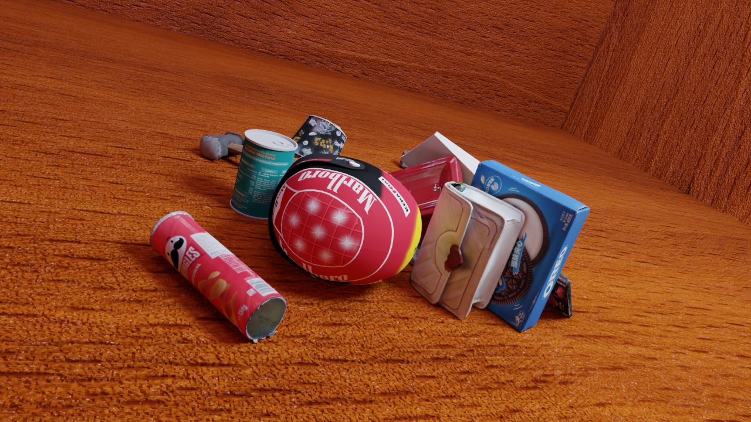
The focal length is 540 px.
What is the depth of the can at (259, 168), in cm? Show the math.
Edge pixels: (273, 131), (251, 217)
Physical span parallel to the image plane ≈ 16.9 cm
Span in pixels = √((273 - 251)² + (217 - 131)²) = 89 px
Distance from the camera = focal length · physical span / span in pixels = 540 · 16.9 / 89 = 102.5 cm
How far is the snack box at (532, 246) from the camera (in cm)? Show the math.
Edge pixels: (546, 185), (488, 308)
Physical span parallel to the image plane ≈ 23.8 cm
Span in pixels = √((546 - 488)² + (308 - 185)²) = 136 px
Distance from the camera = focal length · physical span / span in pixels = 540 · 23.8 / 136 = 94.5 cm
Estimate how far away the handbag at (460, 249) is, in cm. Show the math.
Edge pixels: (488, 193), (440, 305)
Physical span parallel to the image plane ≈ 20.6 cm
Span in pixels = √((488 - 440)² + (305 - 193)²) = 122 px
Distance from the camera = focal length · physical span / span in pixels = 540 · 20.6 / 122 = 91.2 cm
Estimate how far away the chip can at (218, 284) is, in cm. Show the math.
Edge pixels: (157, 222), (277, 328)
Physical span parallel to the image plane ≈ 21.9 cm
Span in pixels = √((277 - 157)² + (328 - 222)²) = 160 px
Distance from the camera = focal length · physical span / span in pixels = 540 · 21.9 / 160 = 73.9 cm
